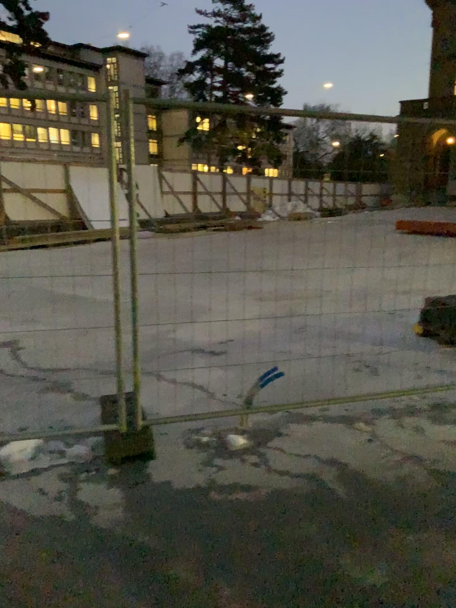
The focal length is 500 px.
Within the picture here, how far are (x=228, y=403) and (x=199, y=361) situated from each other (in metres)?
0.84

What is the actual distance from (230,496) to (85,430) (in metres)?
1.03

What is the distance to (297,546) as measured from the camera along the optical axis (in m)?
2.21

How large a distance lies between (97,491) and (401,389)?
2438 mm

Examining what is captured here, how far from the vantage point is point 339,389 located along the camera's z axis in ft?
12.8

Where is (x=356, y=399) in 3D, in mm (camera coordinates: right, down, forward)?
(957, 753, 3721)

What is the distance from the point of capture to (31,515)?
235 cm

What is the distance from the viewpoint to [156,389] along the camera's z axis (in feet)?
12.4

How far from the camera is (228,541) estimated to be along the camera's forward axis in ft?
7.31

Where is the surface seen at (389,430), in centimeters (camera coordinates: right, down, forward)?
(106, 86, 328)

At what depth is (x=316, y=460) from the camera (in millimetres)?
2891

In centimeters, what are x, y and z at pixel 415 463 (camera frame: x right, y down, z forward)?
(109, 95, 289)

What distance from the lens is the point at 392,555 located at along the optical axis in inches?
84.9

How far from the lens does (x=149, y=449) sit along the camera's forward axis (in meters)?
2.94

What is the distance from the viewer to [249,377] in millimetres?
4082

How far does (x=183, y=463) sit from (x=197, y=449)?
0.17m

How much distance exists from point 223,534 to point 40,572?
78 centimetres
